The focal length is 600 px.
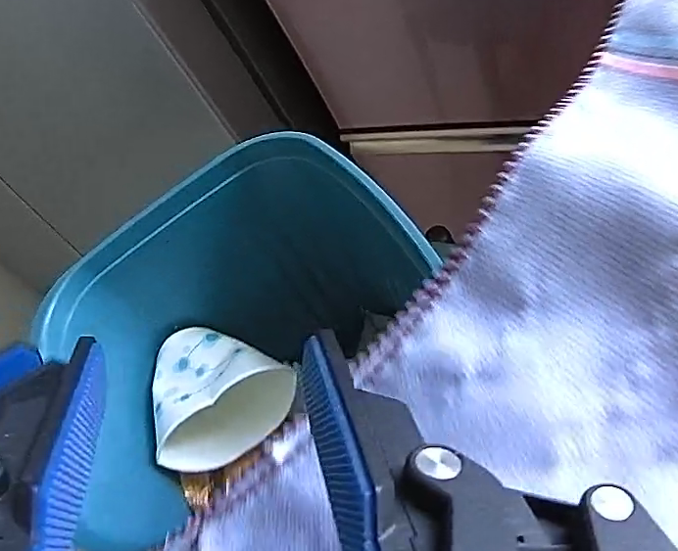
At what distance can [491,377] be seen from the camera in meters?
0.14

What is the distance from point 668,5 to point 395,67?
0.40 m

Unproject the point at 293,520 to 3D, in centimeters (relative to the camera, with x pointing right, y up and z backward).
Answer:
(-0.9, -6.0, -14.0)

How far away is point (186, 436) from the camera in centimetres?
31.6

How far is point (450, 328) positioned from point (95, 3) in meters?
0.46

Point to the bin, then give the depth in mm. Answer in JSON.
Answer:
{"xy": [247, 233], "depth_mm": 352}

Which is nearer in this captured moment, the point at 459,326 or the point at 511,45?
the point at 459,326

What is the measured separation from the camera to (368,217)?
281 millimetres

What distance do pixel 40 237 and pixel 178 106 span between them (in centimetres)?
62.4

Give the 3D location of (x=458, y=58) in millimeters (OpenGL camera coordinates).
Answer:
(114, 191, -515)

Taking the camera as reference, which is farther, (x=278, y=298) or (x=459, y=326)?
(x=278, y=298)

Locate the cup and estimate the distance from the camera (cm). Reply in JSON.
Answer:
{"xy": [217, 397], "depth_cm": 30.9}

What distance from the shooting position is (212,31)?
0.53 meters

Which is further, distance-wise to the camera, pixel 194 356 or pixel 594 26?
pixel 594 26

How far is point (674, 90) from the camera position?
15.8cm

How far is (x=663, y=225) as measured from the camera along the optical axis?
13.8 cm

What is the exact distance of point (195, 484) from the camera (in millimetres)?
322

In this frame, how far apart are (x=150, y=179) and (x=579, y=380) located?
2.125 feet

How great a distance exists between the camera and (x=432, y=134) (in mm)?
616
